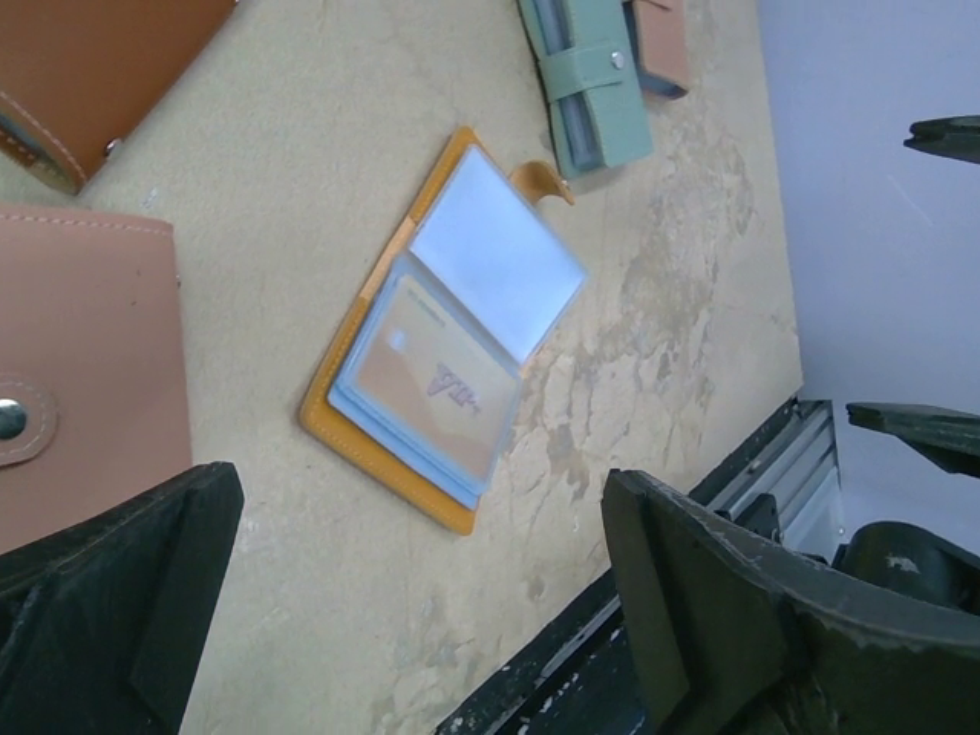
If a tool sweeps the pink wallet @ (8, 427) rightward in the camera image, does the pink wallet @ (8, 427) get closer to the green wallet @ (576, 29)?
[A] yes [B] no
A
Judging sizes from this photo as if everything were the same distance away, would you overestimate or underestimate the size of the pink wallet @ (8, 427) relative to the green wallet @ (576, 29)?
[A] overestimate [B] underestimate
A
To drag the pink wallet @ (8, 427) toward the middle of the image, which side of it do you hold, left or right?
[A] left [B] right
B
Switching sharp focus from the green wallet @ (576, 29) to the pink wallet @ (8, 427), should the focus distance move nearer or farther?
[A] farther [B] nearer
B
